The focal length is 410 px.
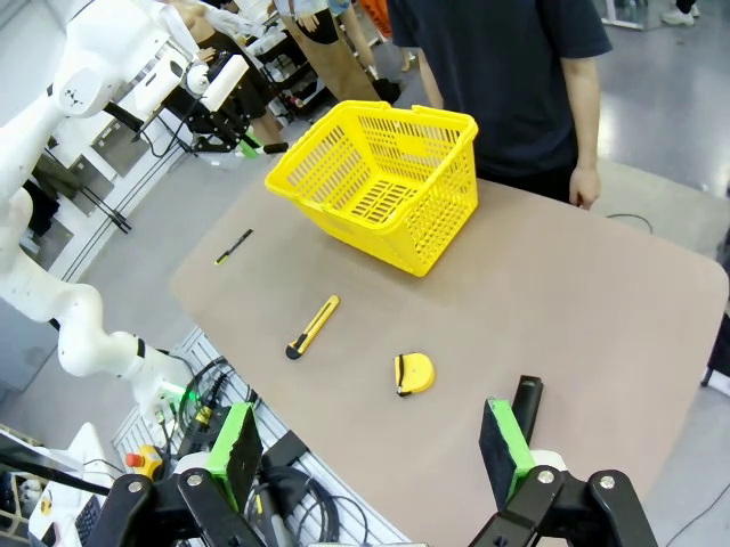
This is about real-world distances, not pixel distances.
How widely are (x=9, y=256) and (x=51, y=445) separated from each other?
289.5 centimetres

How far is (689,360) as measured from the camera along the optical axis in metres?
0.445

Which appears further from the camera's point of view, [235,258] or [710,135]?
[710,135]

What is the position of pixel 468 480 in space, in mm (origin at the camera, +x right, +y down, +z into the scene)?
(140, 266, 509)

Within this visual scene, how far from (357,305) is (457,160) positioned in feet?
1.032

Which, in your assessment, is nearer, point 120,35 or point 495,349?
point 120,35

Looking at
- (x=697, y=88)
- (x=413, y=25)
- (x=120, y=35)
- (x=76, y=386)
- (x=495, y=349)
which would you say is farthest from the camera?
(x=76, y=386)

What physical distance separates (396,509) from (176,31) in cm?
226.8

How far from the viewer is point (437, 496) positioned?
0.514 m

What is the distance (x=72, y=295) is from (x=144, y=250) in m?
2.728

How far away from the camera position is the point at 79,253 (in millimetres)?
3435

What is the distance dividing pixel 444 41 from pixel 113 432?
8.829ft

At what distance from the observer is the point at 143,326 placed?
8.508ft

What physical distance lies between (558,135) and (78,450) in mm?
1563

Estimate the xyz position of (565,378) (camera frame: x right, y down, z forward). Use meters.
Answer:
(0.279, 0.133, 0.524)

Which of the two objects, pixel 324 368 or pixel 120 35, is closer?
pixel 120 35

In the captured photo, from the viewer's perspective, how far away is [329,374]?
70.1 cm

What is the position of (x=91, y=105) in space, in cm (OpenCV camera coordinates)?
(-35.1, -23.0, 41.7)

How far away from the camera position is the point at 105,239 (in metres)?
3.615

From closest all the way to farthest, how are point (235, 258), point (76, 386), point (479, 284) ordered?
point (479, 284) < point (235, 258) < point (76, 386)

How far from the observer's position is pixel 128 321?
2.708 m

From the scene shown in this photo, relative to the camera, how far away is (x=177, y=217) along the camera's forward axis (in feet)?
10.477

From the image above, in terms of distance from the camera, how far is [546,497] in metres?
0.084
